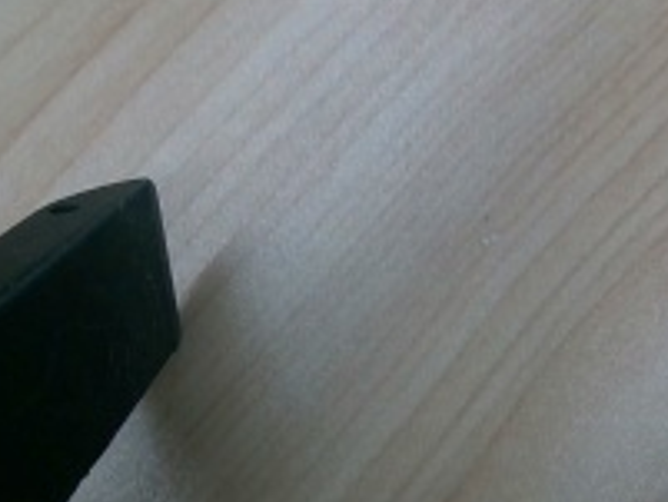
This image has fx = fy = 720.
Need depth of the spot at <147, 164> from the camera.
Somewhere near 109mm.
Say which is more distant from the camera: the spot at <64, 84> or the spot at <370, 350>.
The spot at <64, 84>, by depth.
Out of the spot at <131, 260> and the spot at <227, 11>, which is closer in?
the spot at <131, 260>
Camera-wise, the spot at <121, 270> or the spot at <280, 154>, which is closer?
The spot at <121, 270> is closer to the camera.
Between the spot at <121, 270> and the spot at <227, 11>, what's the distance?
53mm or so.
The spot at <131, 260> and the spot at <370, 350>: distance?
I get 32mm.
